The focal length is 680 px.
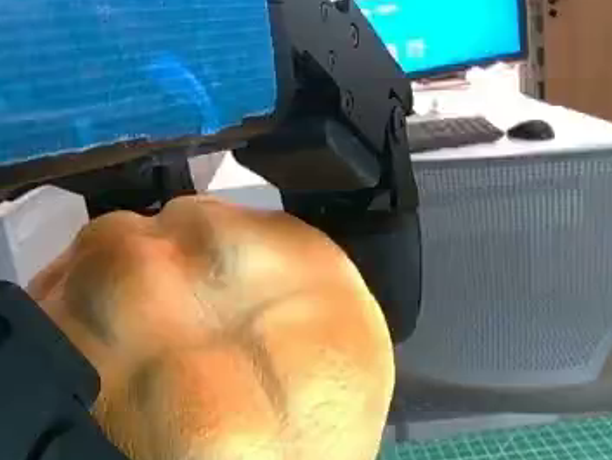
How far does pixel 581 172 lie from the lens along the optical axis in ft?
2.981

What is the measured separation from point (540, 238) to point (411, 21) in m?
0.496

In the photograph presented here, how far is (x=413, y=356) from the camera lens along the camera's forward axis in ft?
3.626

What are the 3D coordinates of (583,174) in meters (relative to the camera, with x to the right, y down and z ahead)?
(0.360, -0.072, 0.909)

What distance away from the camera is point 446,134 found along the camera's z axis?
4.122 ft

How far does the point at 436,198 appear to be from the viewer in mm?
976

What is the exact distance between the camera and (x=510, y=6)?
1.275 m

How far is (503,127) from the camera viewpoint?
1.321 metres

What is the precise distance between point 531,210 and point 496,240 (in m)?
0.063

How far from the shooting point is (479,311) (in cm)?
102.8

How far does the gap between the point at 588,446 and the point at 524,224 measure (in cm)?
54.8

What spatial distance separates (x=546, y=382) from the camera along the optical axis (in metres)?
1.039

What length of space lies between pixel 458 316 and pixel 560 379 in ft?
0.581

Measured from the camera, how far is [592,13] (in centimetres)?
371.5

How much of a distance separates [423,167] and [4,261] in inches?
40.28

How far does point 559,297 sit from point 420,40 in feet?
1.759

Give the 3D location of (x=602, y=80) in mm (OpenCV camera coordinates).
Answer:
(1605, -807, 3806)

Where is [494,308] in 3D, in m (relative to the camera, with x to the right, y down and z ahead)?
(0.277, 0.116, 1.018)
